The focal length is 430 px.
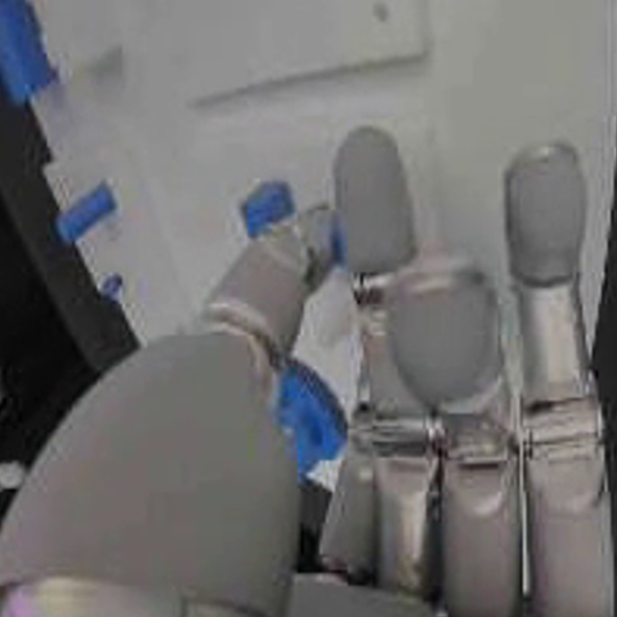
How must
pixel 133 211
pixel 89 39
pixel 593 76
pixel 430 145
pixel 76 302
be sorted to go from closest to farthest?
pixel 593 76 → pixel 430 145 → pixel 89 39 → pixel 133 211 → pixel 76 302

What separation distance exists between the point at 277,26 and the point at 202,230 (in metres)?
0.11

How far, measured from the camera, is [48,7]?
0.593ft

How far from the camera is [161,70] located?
0.17 metres

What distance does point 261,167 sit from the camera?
0.16 metres

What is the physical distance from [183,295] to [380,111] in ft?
0.59

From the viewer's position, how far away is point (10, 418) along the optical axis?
100.0cm

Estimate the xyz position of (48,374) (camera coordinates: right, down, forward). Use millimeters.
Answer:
(-737, 142, 1065)

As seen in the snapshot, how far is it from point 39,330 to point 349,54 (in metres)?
1.17

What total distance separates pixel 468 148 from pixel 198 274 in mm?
168

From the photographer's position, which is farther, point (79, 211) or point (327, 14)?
point (79, 211)

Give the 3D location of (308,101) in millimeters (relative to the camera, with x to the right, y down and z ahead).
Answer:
(0, -57, 140)

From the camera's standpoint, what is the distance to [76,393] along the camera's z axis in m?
1.08

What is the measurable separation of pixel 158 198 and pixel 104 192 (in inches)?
1.61

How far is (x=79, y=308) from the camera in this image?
537mm

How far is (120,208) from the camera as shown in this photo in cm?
24.6

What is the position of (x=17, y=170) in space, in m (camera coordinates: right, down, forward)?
(-0.352, -0.138, 0.436)

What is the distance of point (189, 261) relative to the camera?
0.792 ft

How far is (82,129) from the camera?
251 millimetres

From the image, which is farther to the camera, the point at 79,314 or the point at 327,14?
the point at 79,314

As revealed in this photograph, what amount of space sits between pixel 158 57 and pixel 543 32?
0.494 ft

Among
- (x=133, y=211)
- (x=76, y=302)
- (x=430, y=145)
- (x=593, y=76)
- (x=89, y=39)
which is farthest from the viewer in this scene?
(x=76, y=302)
